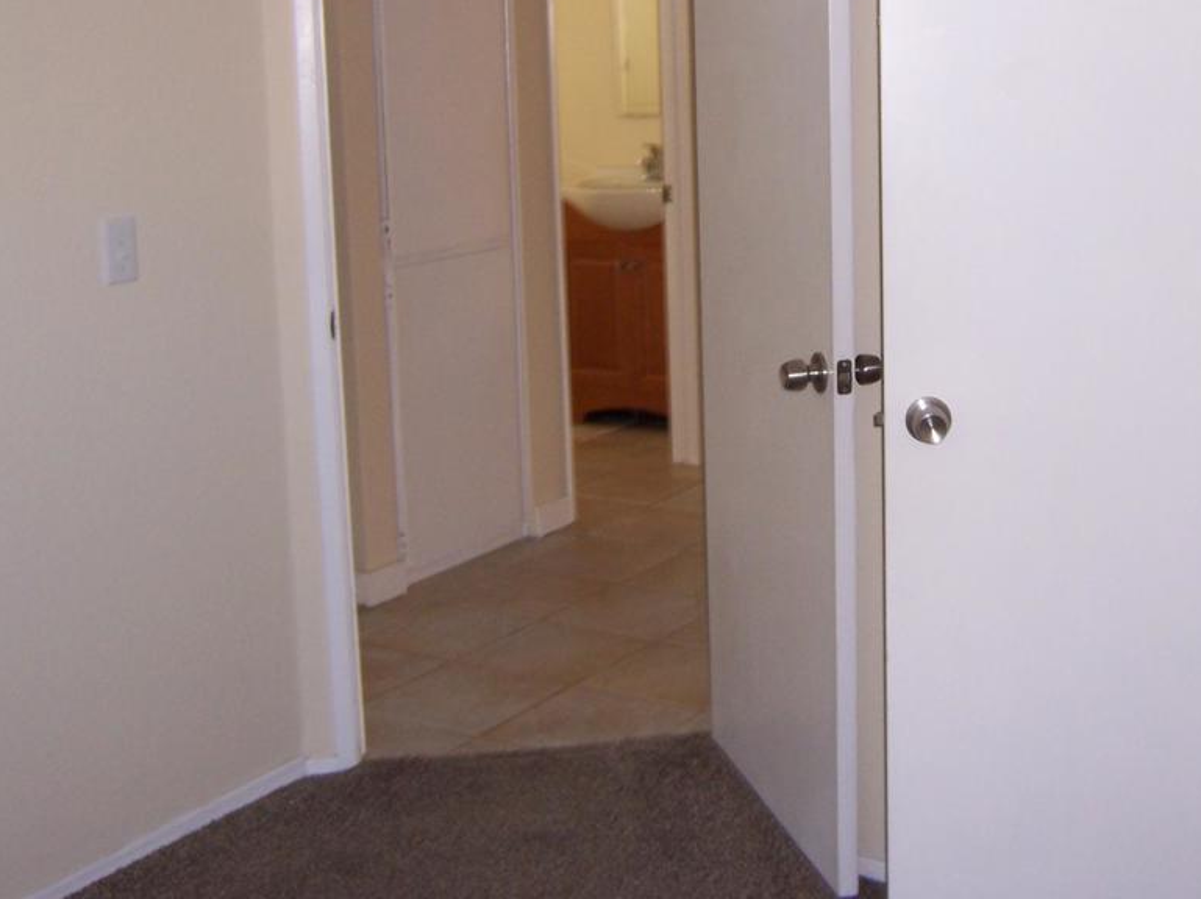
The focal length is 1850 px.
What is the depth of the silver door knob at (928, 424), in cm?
255.0
